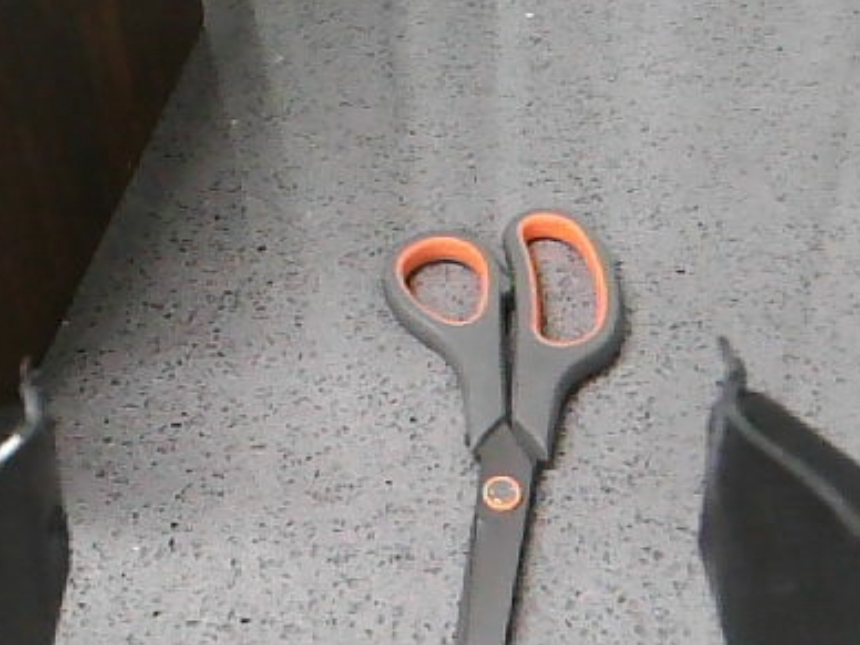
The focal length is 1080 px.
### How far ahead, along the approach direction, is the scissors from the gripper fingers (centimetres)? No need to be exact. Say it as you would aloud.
Nineteen centimetres.

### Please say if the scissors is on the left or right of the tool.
Right.

